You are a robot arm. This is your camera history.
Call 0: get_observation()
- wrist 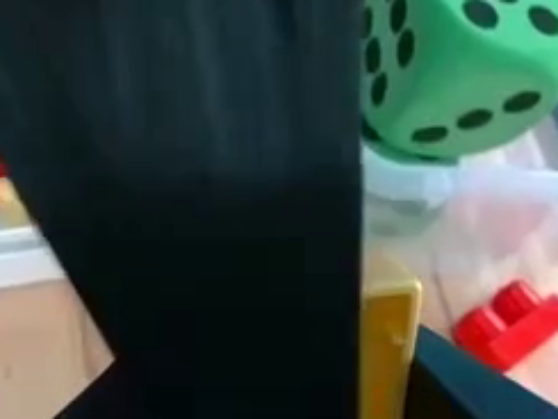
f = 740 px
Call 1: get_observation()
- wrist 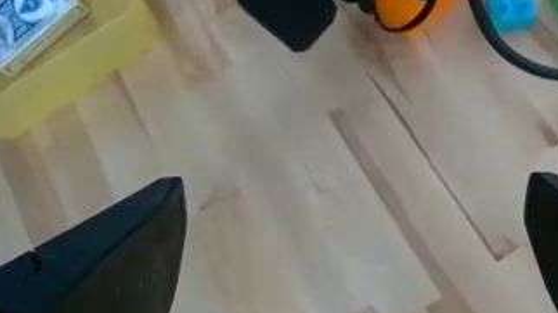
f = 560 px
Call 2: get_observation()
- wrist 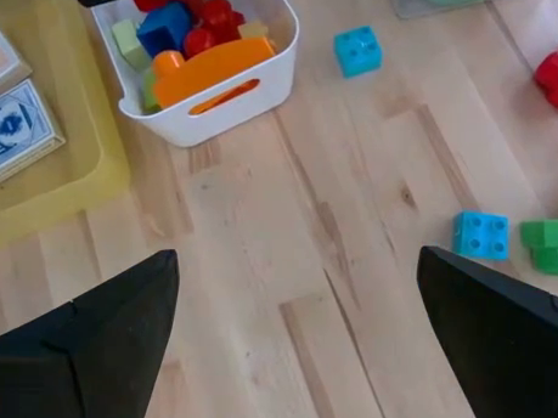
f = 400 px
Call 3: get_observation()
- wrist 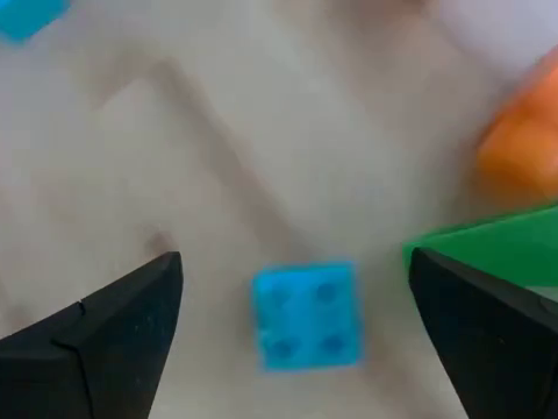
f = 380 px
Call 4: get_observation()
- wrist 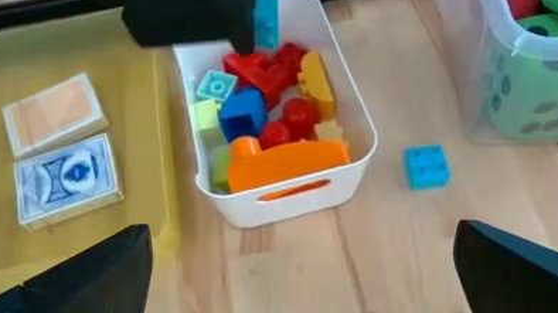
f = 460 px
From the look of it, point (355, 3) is 20.9 inches from the camera.
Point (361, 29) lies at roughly 20.1 inches from the camera.
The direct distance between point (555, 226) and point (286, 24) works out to 11.9 inches.
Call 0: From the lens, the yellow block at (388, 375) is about 3.7 inches away.
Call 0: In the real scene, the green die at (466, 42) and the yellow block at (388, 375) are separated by 10.0 inches, point to point.
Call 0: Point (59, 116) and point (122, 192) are 0.3 inches apart.
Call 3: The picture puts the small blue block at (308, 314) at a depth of 4.2 inches.
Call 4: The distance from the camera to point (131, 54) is 19.8 inches.
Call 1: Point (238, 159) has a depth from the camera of 17.5 inches.
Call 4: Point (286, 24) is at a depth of 18.2 inches.
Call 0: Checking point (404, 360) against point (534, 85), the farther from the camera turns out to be point (534, 85).
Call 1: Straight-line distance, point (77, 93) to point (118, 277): 17.2 inches.
